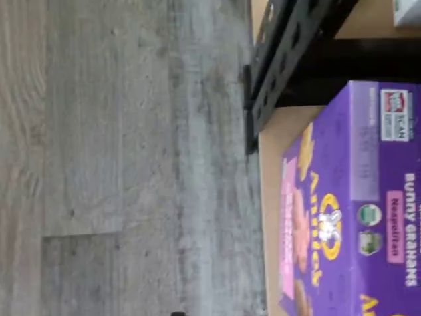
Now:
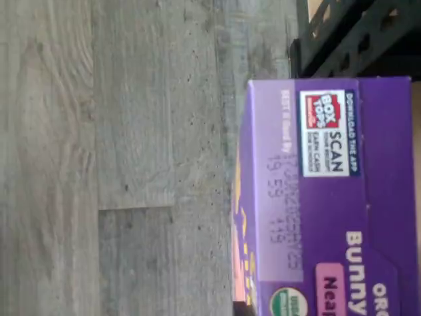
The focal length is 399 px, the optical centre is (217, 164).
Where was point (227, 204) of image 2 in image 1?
[178, 229]
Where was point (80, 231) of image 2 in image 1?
[23, 258]
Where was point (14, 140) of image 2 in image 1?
out of view
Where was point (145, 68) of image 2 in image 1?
[97, 92]
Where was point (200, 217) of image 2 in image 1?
[148, 244]
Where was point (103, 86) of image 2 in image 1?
[54, 110]
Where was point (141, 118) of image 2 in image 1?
[92, 141]
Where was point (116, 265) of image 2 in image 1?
[58, 295]
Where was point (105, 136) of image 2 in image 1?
[54, 160]
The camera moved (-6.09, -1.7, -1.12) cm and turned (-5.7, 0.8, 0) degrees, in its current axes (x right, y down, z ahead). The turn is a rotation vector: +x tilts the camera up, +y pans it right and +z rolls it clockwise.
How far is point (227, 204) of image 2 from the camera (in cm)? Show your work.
In image 1: (178, 229)
Lens distortion: small
Corrected for the turn = (178, 229) rotated by (5.7, -0.8, 0) degrees = (173, 189)
Parallax in x = 173 - 227 = -54 px
Pixels from centre = 173 - 217 = -44 px
Depth = (focal length * move right - pixels from centre * move ahead) / parallax = (399 * (-6.09) - (-44) * (-1.12)) / (-54) = (-2429.91 - 49.28) / (-54) = -2479.19 / (-54) = 45.9 cm
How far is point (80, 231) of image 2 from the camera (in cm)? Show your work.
In image 1: (23, 258)
Lens distortion: small
Corrected for the turn = (23, 258) rotated by (5.7, -0.8, 0) degrees = (20, 217)
Parallax in x = 20 - 80 = -60 px
Pixels from centre = 20 - 217 = -197 px
Depth = (focal length * move right - pixels from centre * move ahead) / parallax = (399 * (-6.09) - (-197) * (-1.12)) / (-60) = (-2429.91 - 220.64) / (-60) = -2650.55 / (-60) = 44.2 cm
